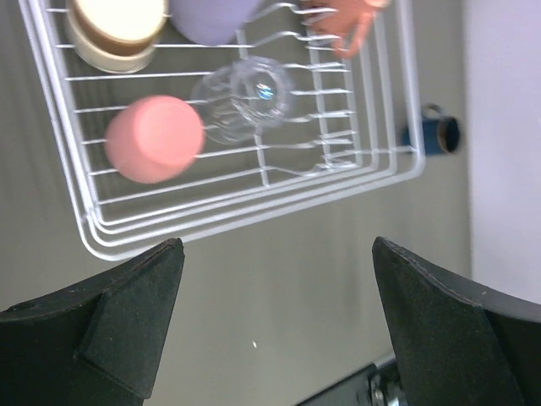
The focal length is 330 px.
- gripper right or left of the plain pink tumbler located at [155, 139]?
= right
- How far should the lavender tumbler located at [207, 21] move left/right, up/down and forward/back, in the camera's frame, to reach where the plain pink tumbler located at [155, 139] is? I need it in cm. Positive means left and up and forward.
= [2.1, -13.7, -8.7]
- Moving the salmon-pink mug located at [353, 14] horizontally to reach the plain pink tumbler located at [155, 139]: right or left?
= left
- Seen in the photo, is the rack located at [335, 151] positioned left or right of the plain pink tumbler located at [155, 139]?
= right
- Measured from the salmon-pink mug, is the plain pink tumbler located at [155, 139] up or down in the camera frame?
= down
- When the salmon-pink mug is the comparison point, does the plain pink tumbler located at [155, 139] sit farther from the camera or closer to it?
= closer
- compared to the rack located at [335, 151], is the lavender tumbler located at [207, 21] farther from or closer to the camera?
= closer
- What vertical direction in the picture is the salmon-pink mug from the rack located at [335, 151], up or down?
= up
